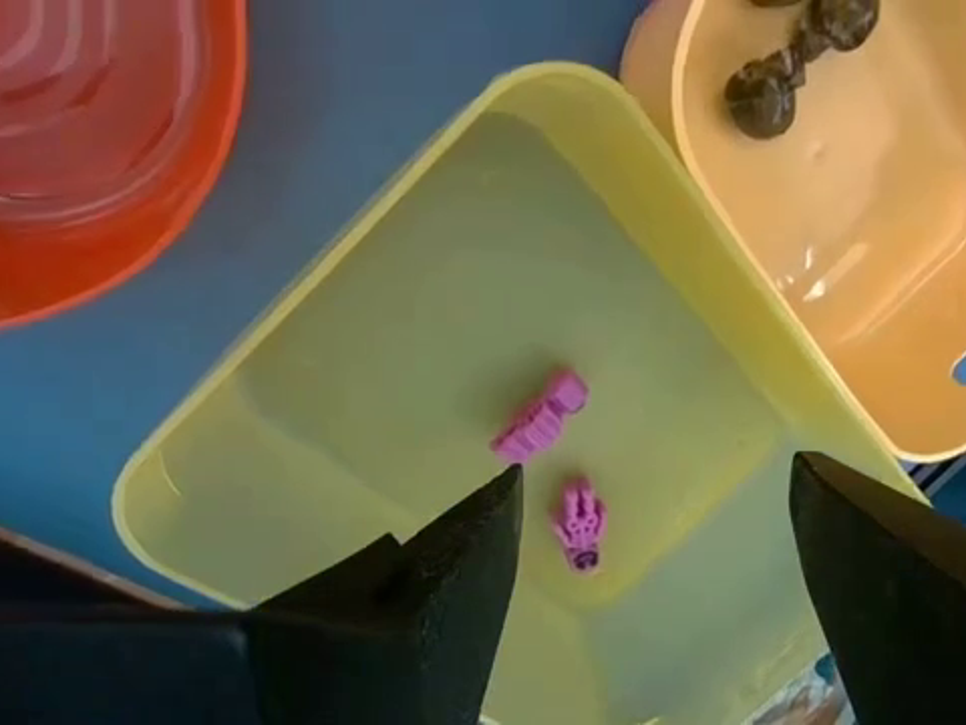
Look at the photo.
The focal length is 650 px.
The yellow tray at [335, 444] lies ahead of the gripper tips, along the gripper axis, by 0.08 metres.
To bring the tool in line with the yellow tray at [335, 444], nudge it left.
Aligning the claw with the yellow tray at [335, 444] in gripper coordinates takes 0.08 metres left and 0.03 metres down.
